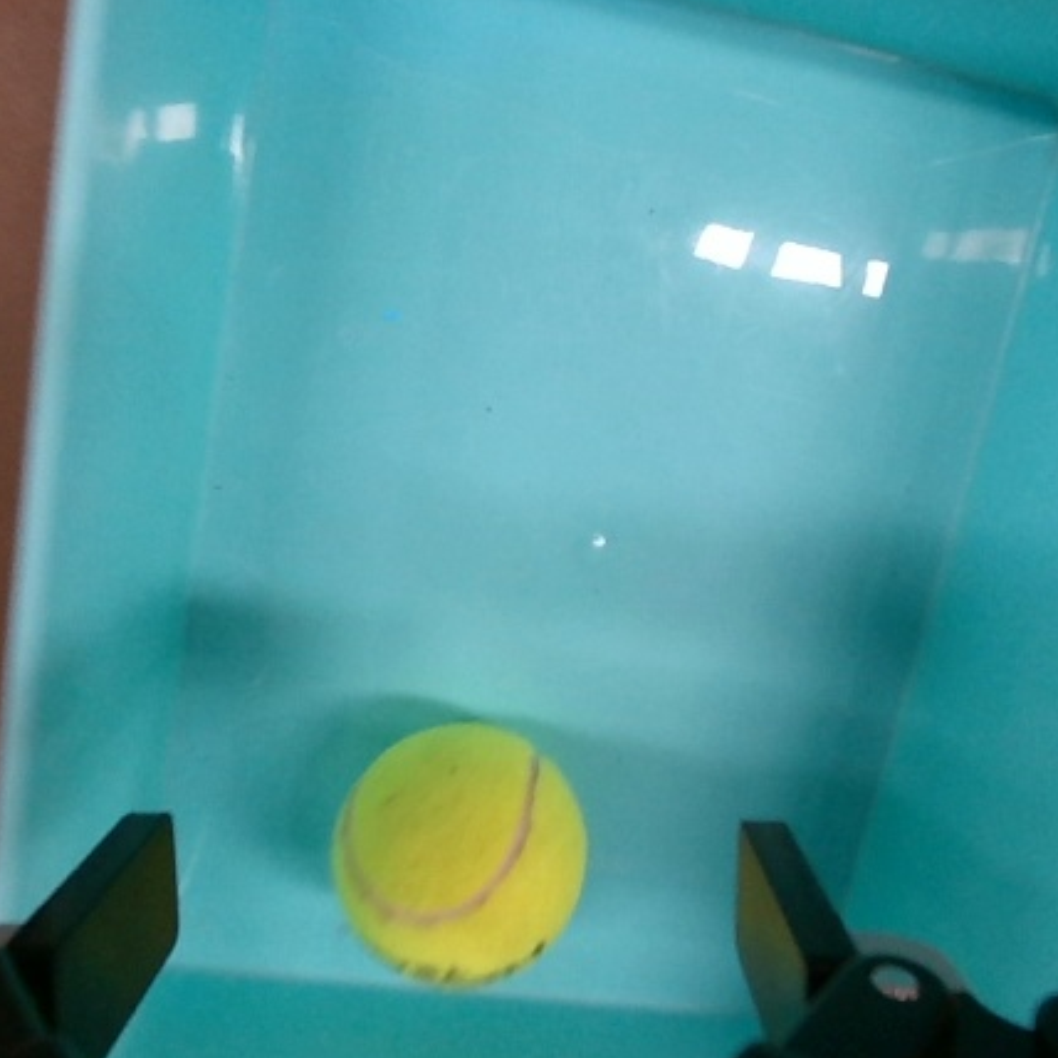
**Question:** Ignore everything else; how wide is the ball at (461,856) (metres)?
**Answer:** 0.061 metres or so.

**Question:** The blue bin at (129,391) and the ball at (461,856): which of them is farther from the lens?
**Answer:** Farther: the ball

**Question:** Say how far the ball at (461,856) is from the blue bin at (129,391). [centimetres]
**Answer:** 12.6 centimetres

